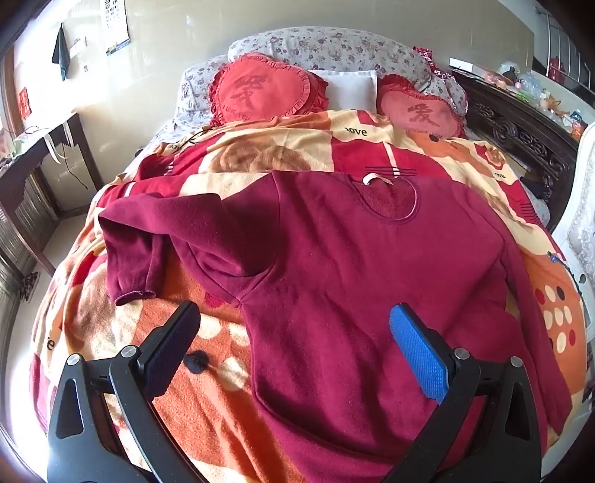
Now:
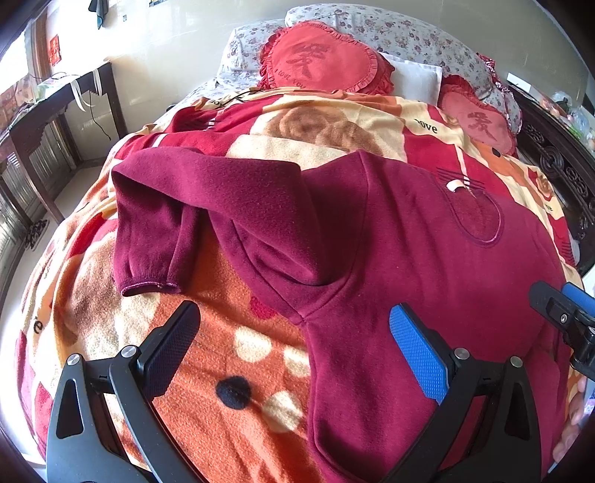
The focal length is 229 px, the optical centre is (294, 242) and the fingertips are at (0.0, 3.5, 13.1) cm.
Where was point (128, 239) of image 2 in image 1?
[116, 266]
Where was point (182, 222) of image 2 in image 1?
[153, 248]
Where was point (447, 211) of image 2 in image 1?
[356, 202]
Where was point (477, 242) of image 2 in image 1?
[390, 221]
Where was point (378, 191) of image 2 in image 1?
[287, 199]
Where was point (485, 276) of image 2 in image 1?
[403, 249]
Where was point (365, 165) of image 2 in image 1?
[276, 182]
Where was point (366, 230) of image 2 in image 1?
[283, 230]
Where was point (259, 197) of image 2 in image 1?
[192, 220]
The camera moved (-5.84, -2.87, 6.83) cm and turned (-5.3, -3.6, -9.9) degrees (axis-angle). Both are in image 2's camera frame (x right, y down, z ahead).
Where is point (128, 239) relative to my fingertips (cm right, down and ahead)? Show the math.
Match in image 1: (116, 266)
Lens distortion: too large to triangulate
Depth ≈ 18.9 cm
Right of the camera ≈ -16.9 cm
Down from the camera ≈ -0.3 cm
Offset = (right, down, depth) - fingertips = (-16.9, -0.3, 18.9) - (0.0, 3.5, 13.1) = (-16.9, -3.8, 5.8) cm
Would the fingertips close on that exact spot? no
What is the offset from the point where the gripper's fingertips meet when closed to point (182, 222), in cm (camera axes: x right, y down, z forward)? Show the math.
Match in image 1: (153, 248)
Lens distortion: too large to triangulate
Depth ≈ 21.0 cm
Right of the camera ≈ -11.2 cm
Down from the camera ≈ -2.0 cm
Offset = (right, down, depth) - fingertips = (-11.2, -2.0, 21.0) - (0.0, 3.5, 13.1) = (-11.2, -5.5, 7.9) cm
Would the fingertips close on that exact spot? no
